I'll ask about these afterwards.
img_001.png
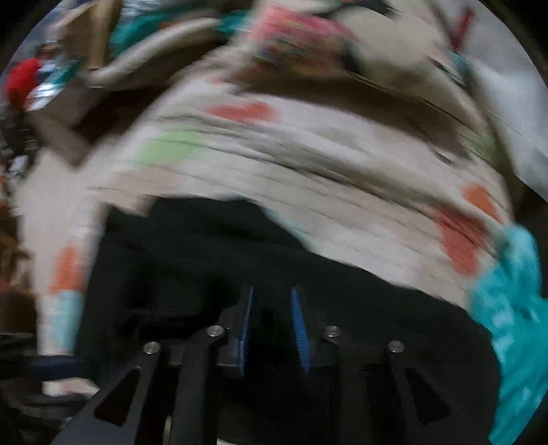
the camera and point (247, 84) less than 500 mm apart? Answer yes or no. Yes
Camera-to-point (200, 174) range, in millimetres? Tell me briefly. It's roughly 208 mm from the lens.
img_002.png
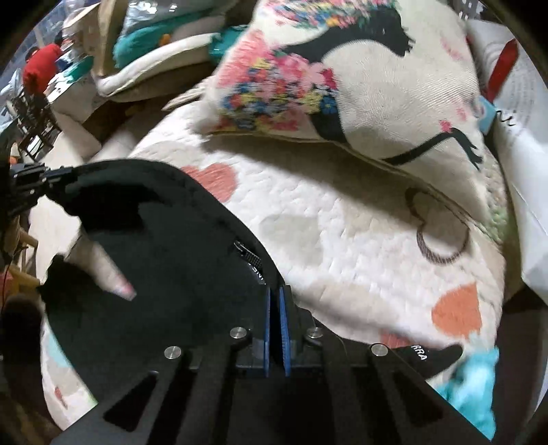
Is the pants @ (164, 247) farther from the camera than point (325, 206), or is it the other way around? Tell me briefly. Point (325, 206) sits farther back.
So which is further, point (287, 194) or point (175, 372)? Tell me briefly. The farther one is point (287, 194).
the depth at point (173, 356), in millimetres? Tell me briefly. Roughly 61 mm.
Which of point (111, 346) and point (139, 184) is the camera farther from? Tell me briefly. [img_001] Point (139, 184) is further away.
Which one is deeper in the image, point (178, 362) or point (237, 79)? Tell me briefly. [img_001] Point (237, 79) sits farther back.
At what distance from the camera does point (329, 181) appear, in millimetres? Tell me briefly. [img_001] About 201 mm.
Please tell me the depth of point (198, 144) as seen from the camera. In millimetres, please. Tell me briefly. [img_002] That's 270 mm.
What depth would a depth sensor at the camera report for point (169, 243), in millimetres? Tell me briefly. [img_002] It's 178 mm away.
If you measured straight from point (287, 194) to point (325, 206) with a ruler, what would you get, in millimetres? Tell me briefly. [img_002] My estimate is 45 mm.
